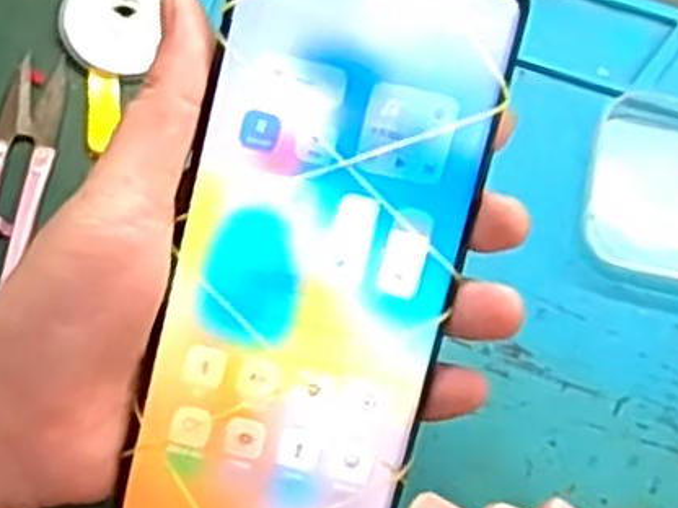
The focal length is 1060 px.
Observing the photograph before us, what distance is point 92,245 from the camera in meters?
0.255

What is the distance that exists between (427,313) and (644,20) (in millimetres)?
179

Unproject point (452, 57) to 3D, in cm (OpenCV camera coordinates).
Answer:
(2.8, -5.0, 26.9)

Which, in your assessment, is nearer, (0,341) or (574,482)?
(0,341)

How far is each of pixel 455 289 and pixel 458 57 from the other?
60 mm

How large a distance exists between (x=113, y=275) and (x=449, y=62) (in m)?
0.100

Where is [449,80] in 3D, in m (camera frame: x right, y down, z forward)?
(0.028, -0.044, 0.270)

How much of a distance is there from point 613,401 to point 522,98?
10.9 cm

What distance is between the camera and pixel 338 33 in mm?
264

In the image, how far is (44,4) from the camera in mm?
374

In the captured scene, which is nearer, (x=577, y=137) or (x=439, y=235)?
(x=439, y=235)

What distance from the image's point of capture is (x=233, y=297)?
275 millimetres

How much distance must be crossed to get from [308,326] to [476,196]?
0.055 m

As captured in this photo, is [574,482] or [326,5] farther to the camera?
[574,482]

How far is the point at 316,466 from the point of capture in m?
0.286

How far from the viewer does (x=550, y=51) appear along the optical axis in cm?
38.9

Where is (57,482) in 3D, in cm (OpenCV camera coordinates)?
(-7.4, 6.1, 27.8)

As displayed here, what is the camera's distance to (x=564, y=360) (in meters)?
0.361

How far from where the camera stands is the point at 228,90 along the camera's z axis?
26.5 centimetres

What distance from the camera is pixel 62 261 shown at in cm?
25.5

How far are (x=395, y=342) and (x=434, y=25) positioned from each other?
8.3 cm
